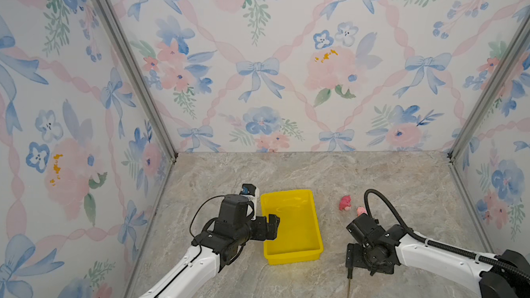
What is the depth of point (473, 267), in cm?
48.9
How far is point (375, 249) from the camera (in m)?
0.655
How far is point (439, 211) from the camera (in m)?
1.053
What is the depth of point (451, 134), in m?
1.186
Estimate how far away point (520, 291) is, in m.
0.483
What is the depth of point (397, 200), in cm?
108.4
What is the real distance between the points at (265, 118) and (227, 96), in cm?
15.8
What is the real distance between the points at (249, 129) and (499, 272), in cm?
93.2
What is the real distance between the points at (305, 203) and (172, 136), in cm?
60.9
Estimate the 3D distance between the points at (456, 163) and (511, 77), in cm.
40.0
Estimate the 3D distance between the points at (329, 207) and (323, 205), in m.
0.023
